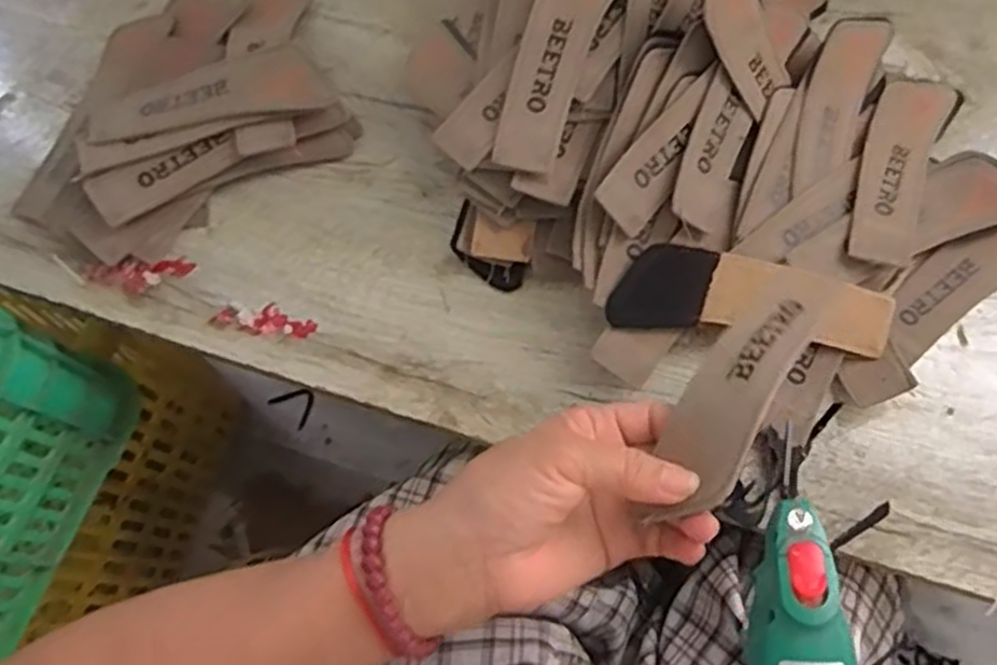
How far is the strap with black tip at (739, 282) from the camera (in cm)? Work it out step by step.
Endpoints: (617, 282), (892, 316)
Real size ≈ 16.8 cm
Size in pixels = √((892 - 617)² + (316 - 282)²) = 277 px
Focal length ≈ 800 px
Depth = focal length × real size / size in pixels = 800 × 16.8 / 277 = 48.5 cm
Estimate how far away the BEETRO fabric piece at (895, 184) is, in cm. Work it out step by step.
Endpoints: (925, 82), (868, 263)
Real size ≈ 12.3 cm
Size in pixels = √((925 - 868)² + (263 - 82)²) = 190 px
Depth = focal length × real size / size in pixels = 800 × 12.3 / 190 = 51.8 cm
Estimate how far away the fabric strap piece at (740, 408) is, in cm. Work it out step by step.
Endpoints: (795, 271), (658, 521)
Real size ≈ 13.1 cm
Size in pixels = √((795 - 658)² + (521 - 271)²) = 285 px
Depth = focal length × real size / size in pixels = 800 × 13.1 / 285 = 36.8 cm
